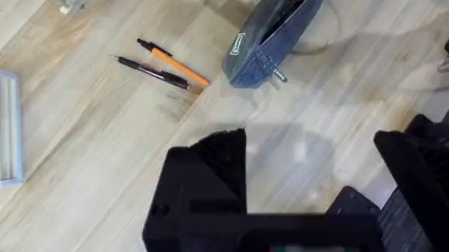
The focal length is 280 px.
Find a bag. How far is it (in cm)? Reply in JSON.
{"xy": [281, 18], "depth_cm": 44.5}
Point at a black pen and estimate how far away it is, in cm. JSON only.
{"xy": [170, 78], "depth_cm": 48.0}
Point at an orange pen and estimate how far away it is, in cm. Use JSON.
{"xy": [158, 52], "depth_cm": 48.3}
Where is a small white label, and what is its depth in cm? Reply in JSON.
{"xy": [236, 49], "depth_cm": 44.0}
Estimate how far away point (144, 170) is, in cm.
46.9
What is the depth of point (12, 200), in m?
0.460
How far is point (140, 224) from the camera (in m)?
0.459
